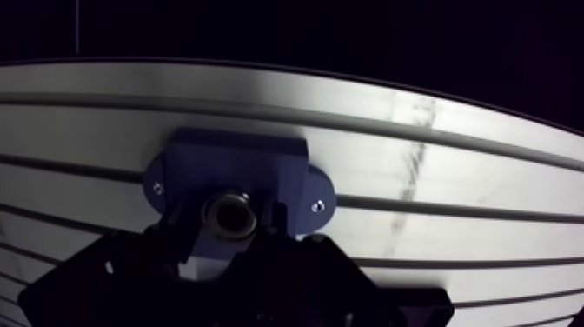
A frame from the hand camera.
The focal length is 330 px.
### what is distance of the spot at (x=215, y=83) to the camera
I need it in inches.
6.8

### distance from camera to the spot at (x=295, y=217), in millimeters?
181

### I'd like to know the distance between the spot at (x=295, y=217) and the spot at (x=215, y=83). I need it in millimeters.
85

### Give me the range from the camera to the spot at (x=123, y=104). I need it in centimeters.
18.3

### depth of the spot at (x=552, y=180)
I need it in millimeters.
199

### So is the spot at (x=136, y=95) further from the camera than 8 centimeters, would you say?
yes

